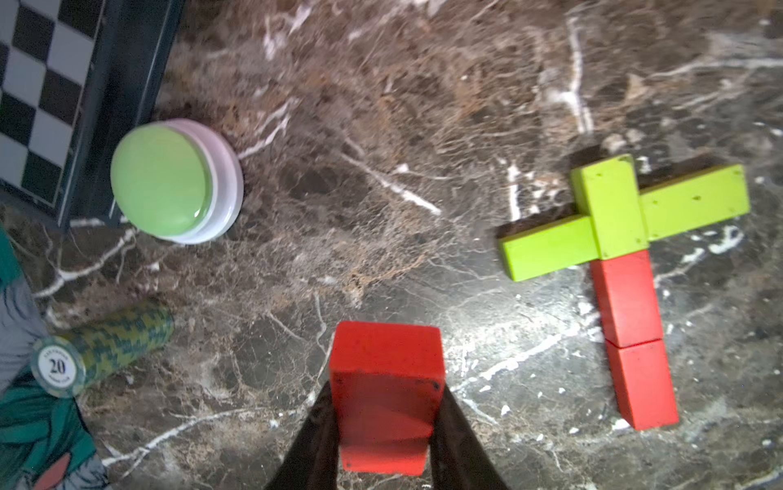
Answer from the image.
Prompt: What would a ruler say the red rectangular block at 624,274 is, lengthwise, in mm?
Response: 60 mm

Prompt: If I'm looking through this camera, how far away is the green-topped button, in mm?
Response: 186 mm

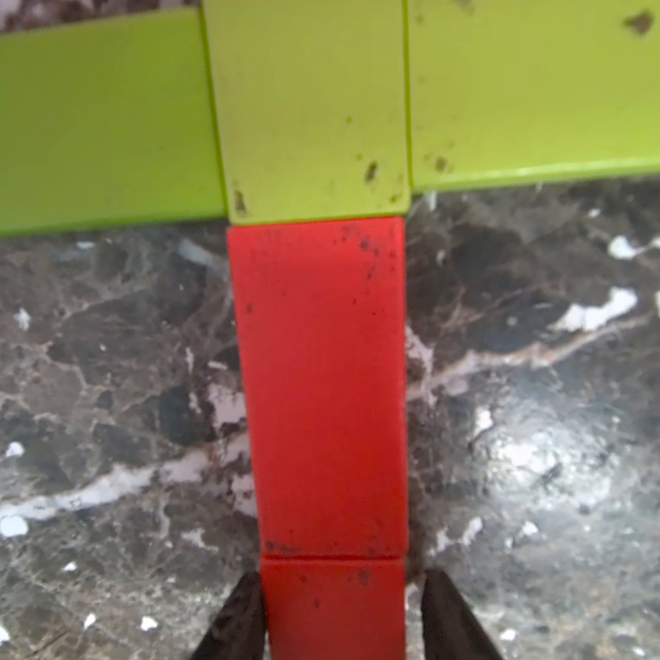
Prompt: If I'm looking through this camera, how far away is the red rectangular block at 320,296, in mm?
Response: 72 mm

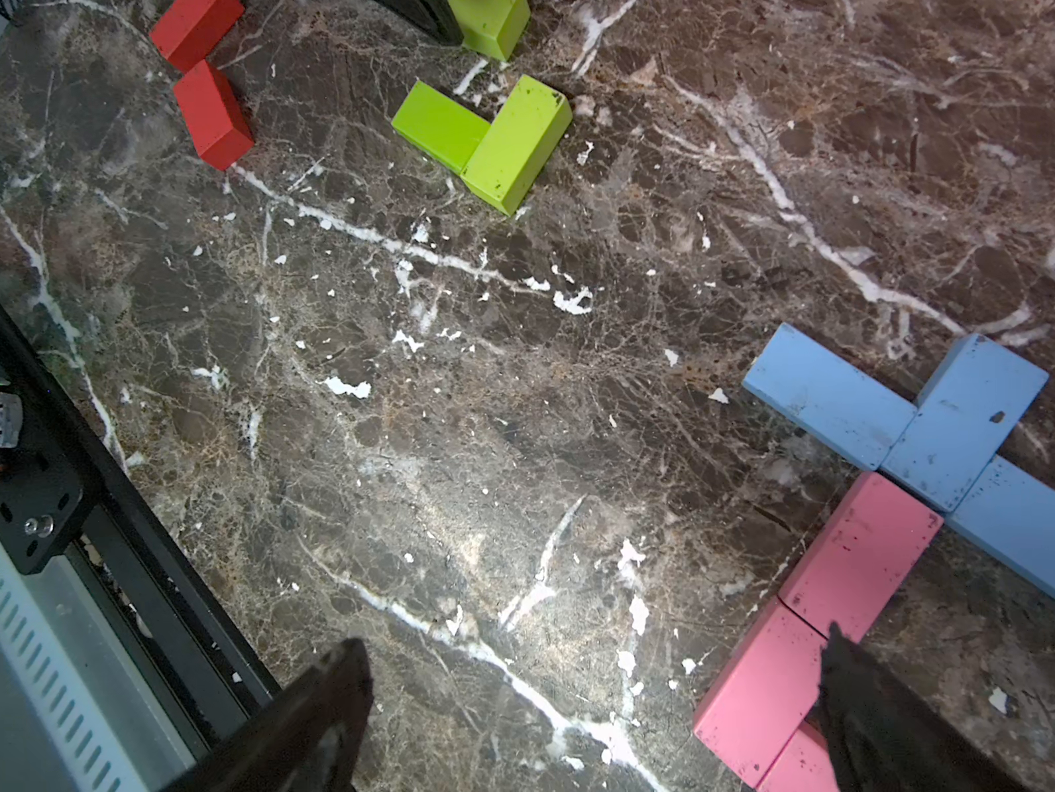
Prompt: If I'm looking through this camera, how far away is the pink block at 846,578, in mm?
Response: 173 mm

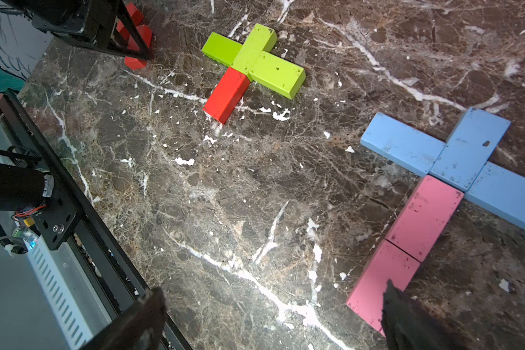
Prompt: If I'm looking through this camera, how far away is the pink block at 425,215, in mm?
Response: 173 mm

